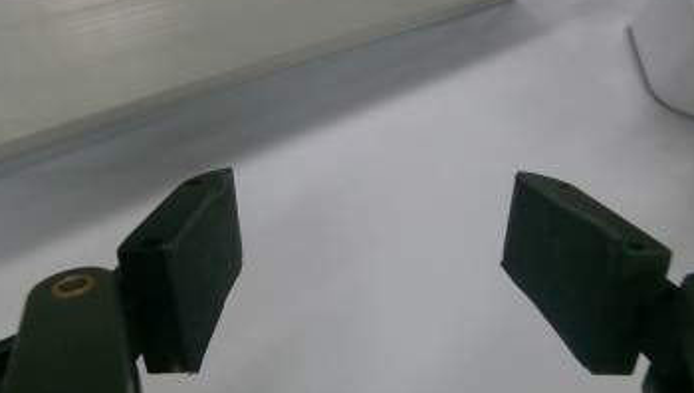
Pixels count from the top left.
1. Less than 7.7 cm between the lens and the surface at (x=213, y=352)? Answer yes or no.
No.
2. Estimate the depth separation of the surface at (x=502, y=122) relative to the surface at (x=183, y=300). In cm, please.
Approximately 20.8 cm.
3. Where along the depth axis is the surface at (x=349, y=390), counting from the camera in cm?
Approximately 17.4 cm.
4. For the surface at (x=334, y=42) and the surface at (x=601, y=342), which is farther from the camera?
The surface at (x=334, y=42).
5. Is the surface at (x=232, y=32) less than 10 cm from the camera? Answer yes or no.
No.
6. How much is the distance from the surface at (x=601, y=342) to the surface at (x=232, y=32) in cm?
Approximately 23.6 cm.
